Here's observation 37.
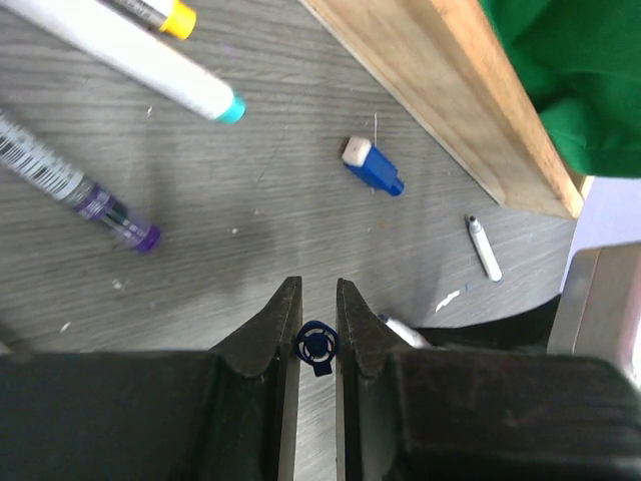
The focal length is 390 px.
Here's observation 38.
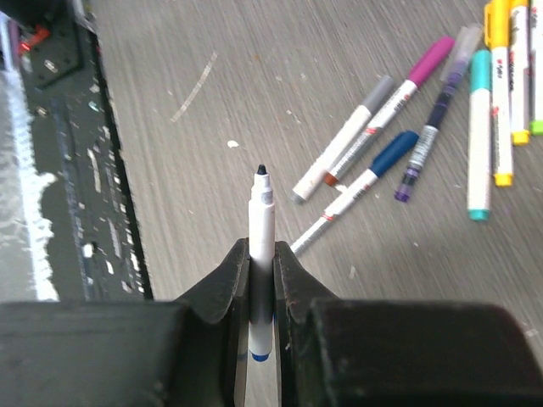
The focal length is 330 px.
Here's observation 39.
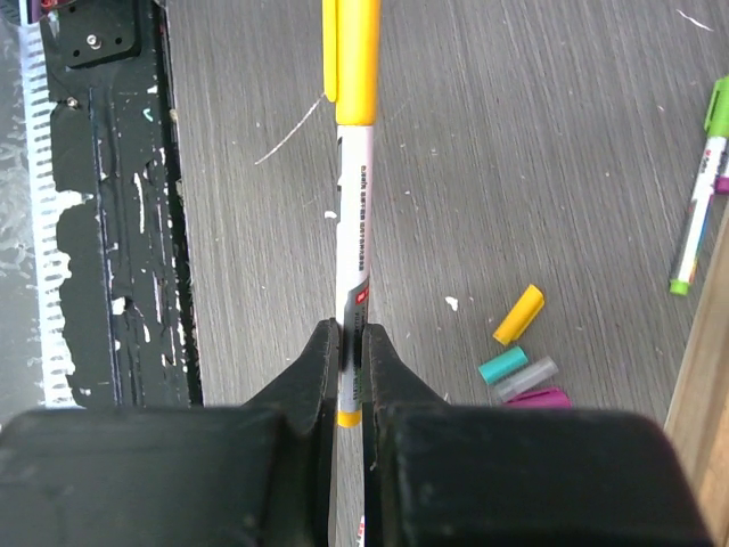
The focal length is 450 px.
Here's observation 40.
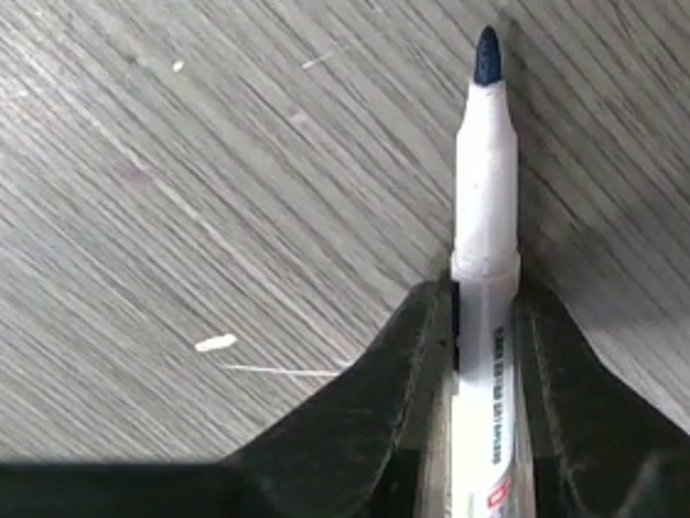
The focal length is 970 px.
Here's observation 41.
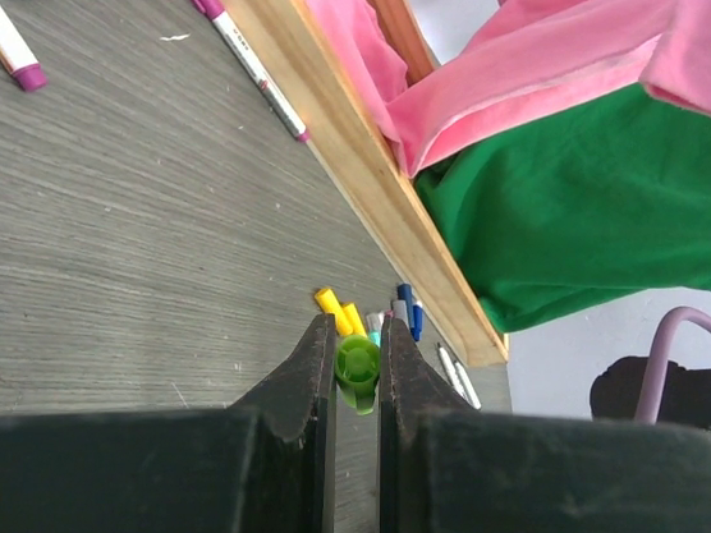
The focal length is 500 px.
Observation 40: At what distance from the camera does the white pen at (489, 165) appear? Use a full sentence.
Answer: The depth of the white pen at (489, 165) is 128 mm.
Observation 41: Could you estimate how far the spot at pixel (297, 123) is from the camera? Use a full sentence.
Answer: Measured from the camera, the spot at pixel (297, 123) is 358 mm away.
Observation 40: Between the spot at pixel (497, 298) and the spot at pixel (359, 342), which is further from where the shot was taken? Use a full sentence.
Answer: Depth comparison of the spot at pixel (359, 342) and the spot at pixel (497, 298): the farther is the spot at pixel (359, 342).
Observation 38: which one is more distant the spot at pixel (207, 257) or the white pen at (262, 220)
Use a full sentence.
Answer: Looking at the spot at pixel (207, 257) and the white pen at (262, 220), the one further back is the spot at pixel (207, 257).
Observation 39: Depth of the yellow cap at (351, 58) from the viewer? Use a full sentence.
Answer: The distance from the camera to the yellow cap at (351, 58) comes out to 111 mm.
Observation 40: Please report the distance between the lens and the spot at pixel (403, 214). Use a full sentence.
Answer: Looking through the camera, the spot at pixel (403, 214) is about 144 mm away.
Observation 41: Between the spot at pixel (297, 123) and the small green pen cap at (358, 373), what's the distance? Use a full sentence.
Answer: The distance separating the spot at pixel (297, 123) and the small green pen cap at (358, 373) is roughly 276 mm.
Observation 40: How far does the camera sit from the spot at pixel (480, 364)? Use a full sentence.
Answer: The spot at pixel (480, 364) sits 142 mm from the camera.
